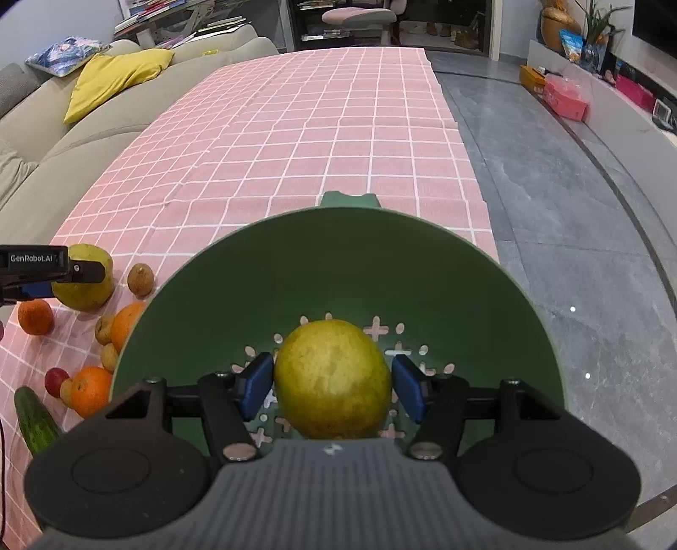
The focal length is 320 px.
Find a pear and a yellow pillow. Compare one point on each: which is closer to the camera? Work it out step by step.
Pear: at (332, 377), depth: about 11.0 cm
Yellow pillow: at (114, 78), depth: about 79.1 cm
Compare the depths: 11.0 < 79.1
Closer to the camera: pear
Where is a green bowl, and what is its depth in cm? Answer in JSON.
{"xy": [339, 262], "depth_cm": 18.1}
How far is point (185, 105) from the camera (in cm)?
55.9
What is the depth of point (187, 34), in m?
1.190
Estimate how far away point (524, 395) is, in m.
0.075
